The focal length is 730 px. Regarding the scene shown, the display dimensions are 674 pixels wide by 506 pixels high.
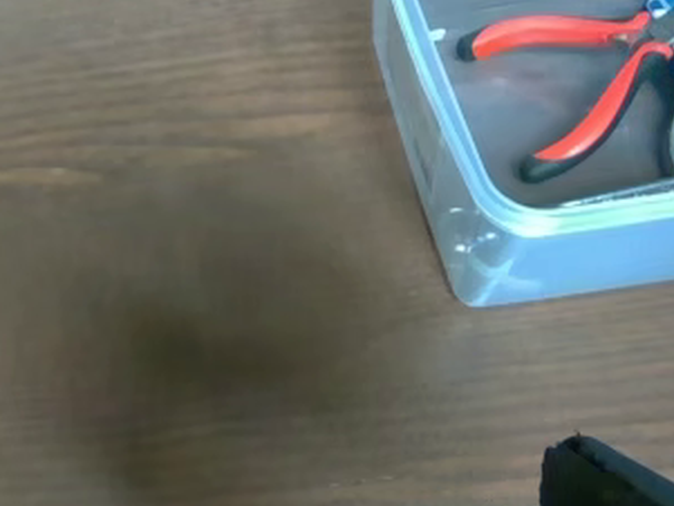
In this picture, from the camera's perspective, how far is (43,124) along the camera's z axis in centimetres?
35.7

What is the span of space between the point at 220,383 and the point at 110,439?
0.165ft

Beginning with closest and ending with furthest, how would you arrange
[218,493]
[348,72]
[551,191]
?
1. [218,493]
2. [551,191]
3. [348,72]

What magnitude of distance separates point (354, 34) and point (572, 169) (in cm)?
12.8

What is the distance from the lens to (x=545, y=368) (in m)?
0.315

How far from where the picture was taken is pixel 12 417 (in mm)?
290

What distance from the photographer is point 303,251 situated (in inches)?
13.09

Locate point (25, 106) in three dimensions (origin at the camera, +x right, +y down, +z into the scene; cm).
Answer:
(-16.5, -7.8, 36.2)

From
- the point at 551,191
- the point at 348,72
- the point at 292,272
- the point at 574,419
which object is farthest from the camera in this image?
the point at 348,72

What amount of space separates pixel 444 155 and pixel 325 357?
0.100 m

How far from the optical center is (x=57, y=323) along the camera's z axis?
1.016 ft

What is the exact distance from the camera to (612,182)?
0.352 metres

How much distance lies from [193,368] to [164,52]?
0.584ft

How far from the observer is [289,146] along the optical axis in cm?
35.7

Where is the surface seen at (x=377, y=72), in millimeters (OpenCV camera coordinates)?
(19, -93, 381)

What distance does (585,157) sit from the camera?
353 millimetres

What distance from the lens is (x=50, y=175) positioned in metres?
0.343

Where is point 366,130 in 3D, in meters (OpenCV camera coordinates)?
(0.013, -0.060, 0.364)

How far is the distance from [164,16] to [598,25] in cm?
22.0

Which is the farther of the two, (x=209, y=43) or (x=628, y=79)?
(x=209, y=43)

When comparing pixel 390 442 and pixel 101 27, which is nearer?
pixel 390 442

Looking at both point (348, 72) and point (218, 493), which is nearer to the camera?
point (218, 493)

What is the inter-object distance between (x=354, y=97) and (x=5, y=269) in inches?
7.54
